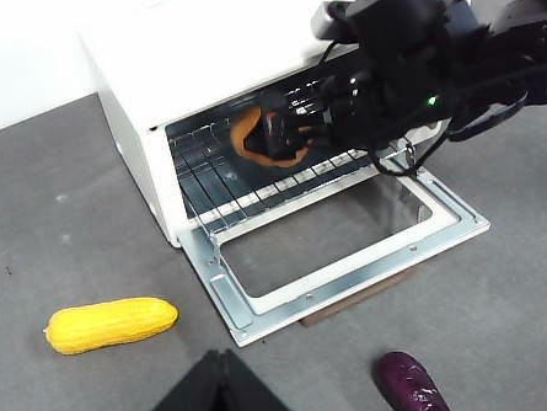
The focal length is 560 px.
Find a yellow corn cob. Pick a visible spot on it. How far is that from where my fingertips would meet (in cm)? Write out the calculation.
Where the fingertips would meet: pixel (223, 389), depth ~ 12.3 cm
Yellow corn cob: pixel (80, 329), depth ~ 56.6 cm
Ahead = object depth - fingertip depth = 56.6 - 12.3 = 44.3 cm
Right of the fingertips ~ -14.2 cm
Down from the fingertips ~ 4.5 cm
Straight-line distance = sqrt(ahead**2 + right**2 + down**2) = sqrt(44.3**2 + (-14.2)**2 + 4.5**2) = 46.7 cm
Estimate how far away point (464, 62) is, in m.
0.420
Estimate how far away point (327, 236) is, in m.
0.648
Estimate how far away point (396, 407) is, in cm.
50.5
